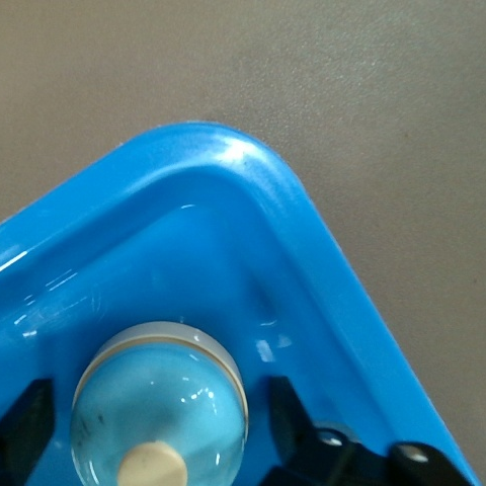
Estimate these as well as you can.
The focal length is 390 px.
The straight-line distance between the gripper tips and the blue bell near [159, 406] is 0.05 meters.
